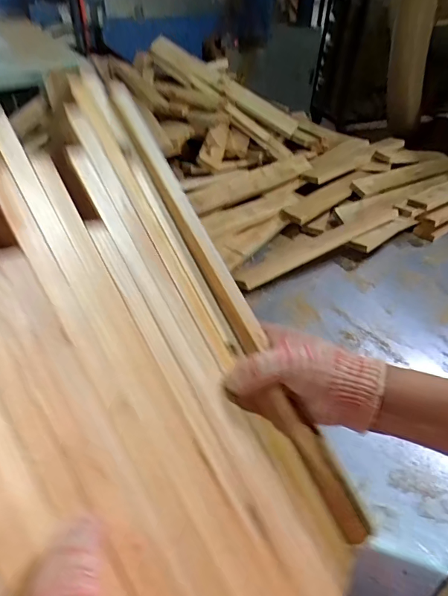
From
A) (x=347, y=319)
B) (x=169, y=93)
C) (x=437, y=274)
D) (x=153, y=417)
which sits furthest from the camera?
(x=169, y=93)

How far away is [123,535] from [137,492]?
2.5 cm

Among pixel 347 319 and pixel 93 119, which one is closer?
pixel 93 119

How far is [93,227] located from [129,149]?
0.107 m

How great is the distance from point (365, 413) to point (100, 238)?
269 mm

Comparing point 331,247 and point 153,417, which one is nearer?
point 153,417

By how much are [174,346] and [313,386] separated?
12.2cm

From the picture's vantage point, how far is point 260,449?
1.169 ft

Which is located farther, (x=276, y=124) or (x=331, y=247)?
(x=276, y=124)

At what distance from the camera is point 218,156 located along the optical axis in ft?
3.871

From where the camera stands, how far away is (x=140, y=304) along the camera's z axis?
33.4cm

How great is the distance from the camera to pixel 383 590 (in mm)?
495

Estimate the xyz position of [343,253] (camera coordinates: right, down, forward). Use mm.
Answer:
(298, -112, 1042)

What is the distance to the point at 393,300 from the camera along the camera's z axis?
3.041 ft

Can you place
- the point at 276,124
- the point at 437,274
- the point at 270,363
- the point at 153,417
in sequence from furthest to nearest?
the point at 276,124
the point at 437,274
the point at 270,363
the point at 153,417

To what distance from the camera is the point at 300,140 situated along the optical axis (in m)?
1.421

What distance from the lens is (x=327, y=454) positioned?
0.374 metres

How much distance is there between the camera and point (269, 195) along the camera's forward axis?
121.6 cm

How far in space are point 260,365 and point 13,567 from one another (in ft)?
0.686

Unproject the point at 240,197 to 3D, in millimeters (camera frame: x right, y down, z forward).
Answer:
(45, -282, 1170)

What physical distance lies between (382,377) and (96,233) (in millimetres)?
269

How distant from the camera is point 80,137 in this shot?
0.362 metres

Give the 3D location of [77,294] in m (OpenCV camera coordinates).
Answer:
(-0.105, -0.002, 0.300)
